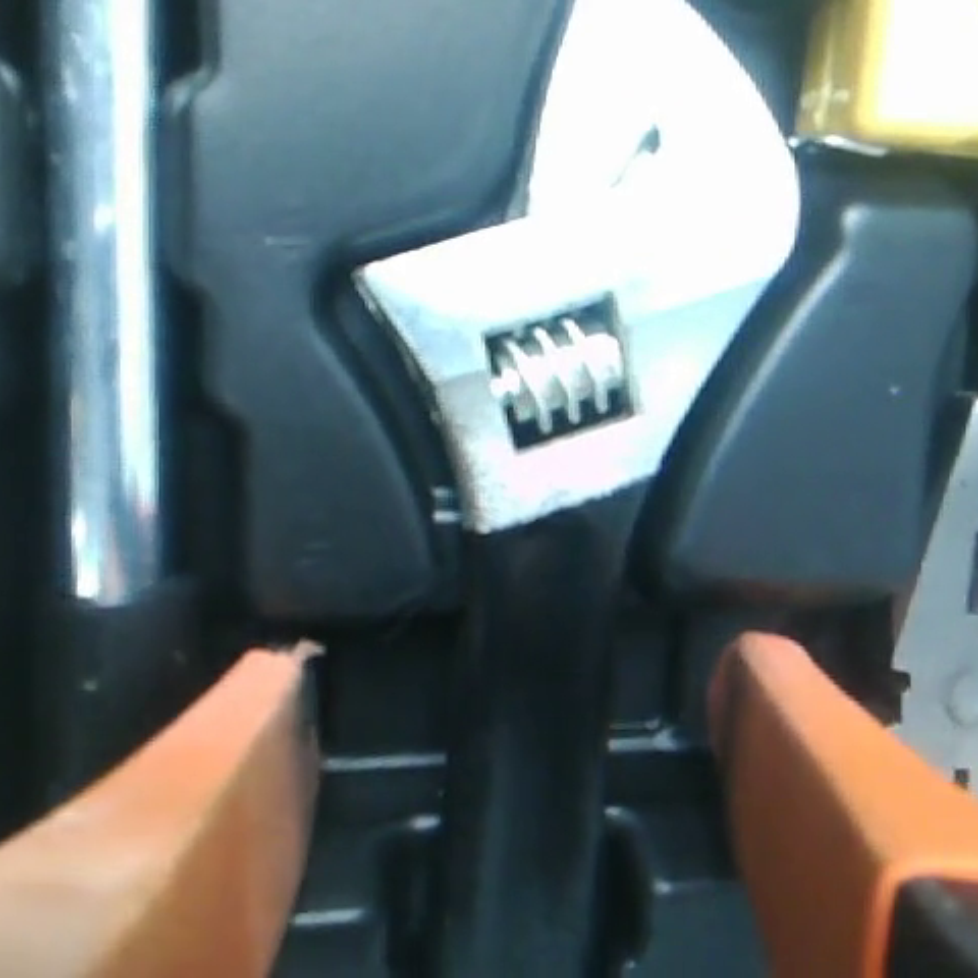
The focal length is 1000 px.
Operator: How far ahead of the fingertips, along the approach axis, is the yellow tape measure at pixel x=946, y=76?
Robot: 19mm.
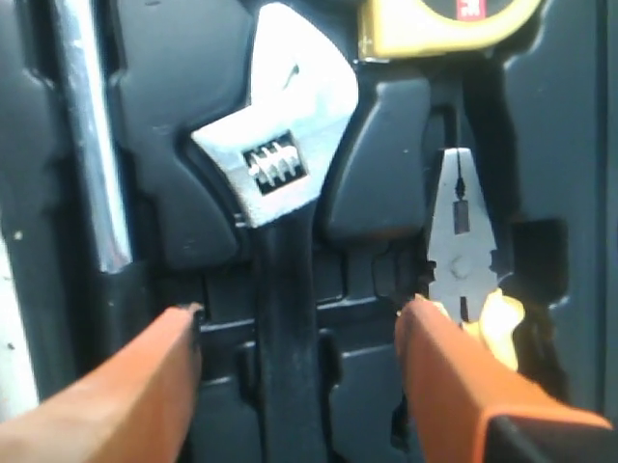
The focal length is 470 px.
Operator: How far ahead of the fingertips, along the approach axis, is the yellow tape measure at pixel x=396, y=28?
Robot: 46mm.
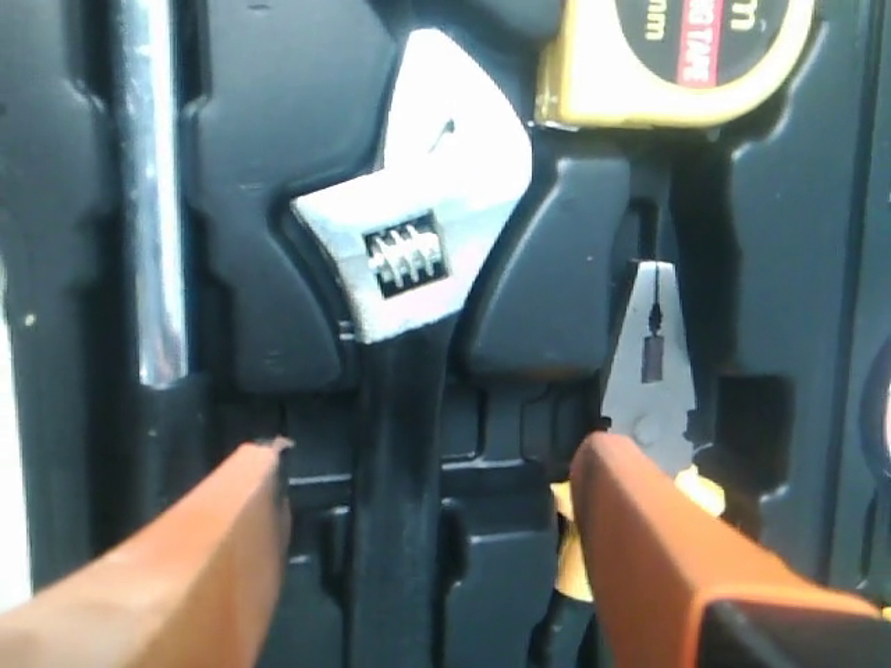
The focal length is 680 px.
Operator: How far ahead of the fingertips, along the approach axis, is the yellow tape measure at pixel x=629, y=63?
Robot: 50mm.
